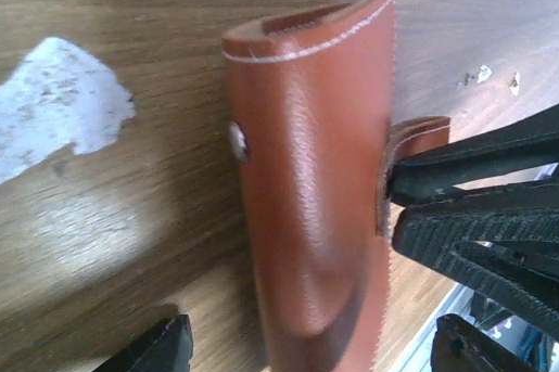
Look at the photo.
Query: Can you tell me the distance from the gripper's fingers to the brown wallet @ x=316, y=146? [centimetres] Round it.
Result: The gap from the gripper tips to the brown wallet @ x=316, y=146 is around 5 centimetres.
